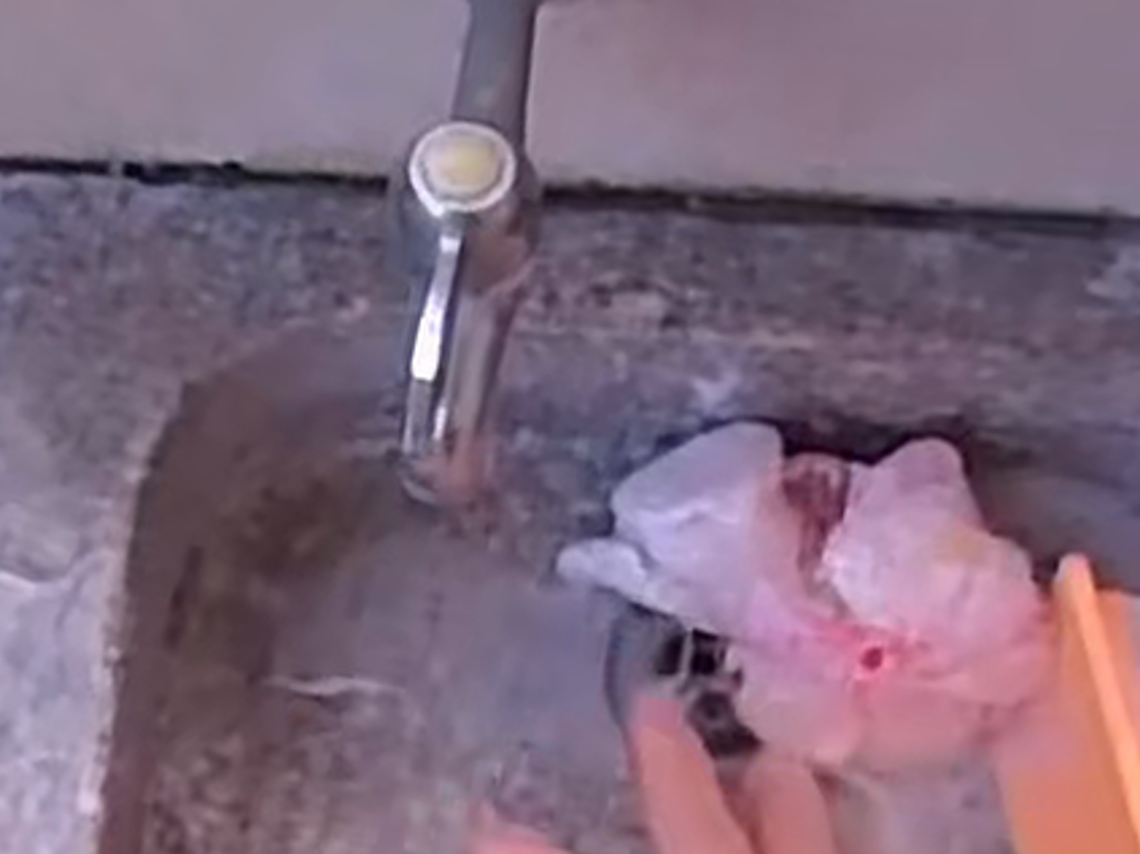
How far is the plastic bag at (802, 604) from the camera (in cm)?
60.3
